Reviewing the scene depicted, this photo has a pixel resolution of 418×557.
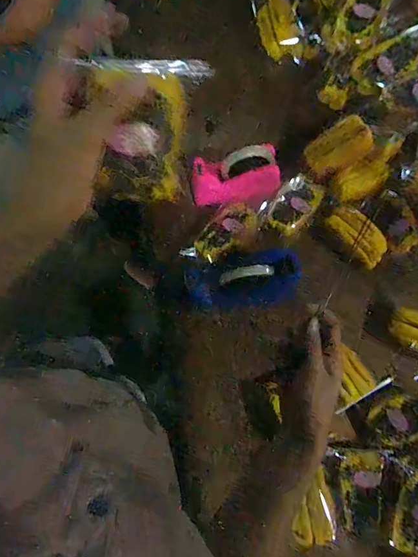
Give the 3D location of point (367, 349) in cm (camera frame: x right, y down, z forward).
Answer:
(25.8, 11.6, 66.2)

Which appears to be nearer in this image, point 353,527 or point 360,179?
point 353,527

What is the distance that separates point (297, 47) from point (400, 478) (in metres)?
0.743

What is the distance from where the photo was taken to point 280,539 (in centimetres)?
58.0

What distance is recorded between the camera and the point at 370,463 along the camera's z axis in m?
0.604

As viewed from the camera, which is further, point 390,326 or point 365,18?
point 365,18

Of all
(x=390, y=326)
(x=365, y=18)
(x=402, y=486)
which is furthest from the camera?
(x=365, y=18)

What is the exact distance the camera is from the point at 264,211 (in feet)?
2.280

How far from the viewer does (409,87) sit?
691 millimetres

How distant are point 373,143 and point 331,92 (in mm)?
143

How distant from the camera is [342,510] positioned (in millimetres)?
593

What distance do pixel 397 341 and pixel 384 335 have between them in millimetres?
22

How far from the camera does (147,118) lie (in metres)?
0.318

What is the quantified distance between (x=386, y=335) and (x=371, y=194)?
23.3 cm

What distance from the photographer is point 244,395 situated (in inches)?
25.30

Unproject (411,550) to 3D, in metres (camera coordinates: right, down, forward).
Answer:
(0.272, 0.365, 0.540)

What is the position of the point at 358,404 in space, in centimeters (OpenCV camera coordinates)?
(23.2, 19.6, 62.9)

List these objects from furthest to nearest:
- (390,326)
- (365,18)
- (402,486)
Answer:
(365,18) → (390,326) → (402,486)

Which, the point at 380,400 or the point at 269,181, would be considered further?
the point at 269,181

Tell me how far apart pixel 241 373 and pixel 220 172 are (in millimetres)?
335

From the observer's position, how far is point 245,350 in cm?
65.2

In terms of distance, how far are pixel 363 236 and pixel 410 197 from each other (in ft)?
0.327

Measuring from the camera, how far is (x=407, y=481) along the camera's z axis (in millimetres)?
572
